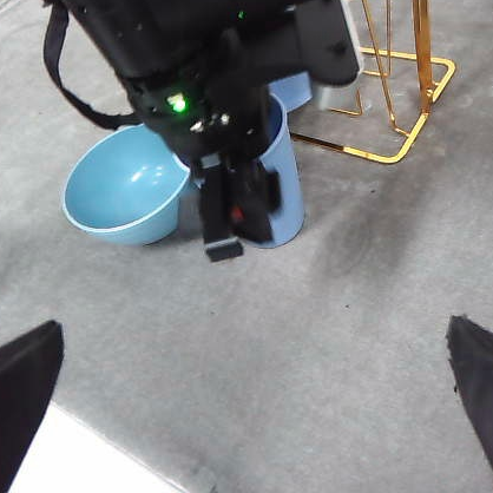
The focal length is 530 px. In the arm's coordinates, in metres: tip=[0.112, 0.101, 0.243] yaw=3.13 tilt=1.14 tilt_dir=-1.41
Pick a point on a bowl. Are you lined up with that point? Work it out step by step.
Bowl: pixel (123, 188)
Going straight down, the gripper lands: below the picture
Error right in the picture ≈ -0.198 m
Error up in the picture ≈ 0.280 m
Picture right, in the arm's axes = (cos(yaw), sin(yaw)) = (cos(3.13), sin(3.13)) = (-1.000, 0.012)
Picture up, in the arm's axes = (-sin(yaw), cos(yaw)) = (-0.012, -1.000)
Move = error right · picture right + error up · picture up = -0.198 · (-1.000, 0.012) + 0.280 · (-0.012, -1.000) = (0.195, -0.282) m
Goal = tip + move = (0.112, 0.101) + (0.195, -0.282) = (0.307, -0.181) m
Distance to move = √(0.195² + (-0.282)²) = 0.343 m
Lined up (within 0.02 m)? 0.343 ≥ 0.02, so no
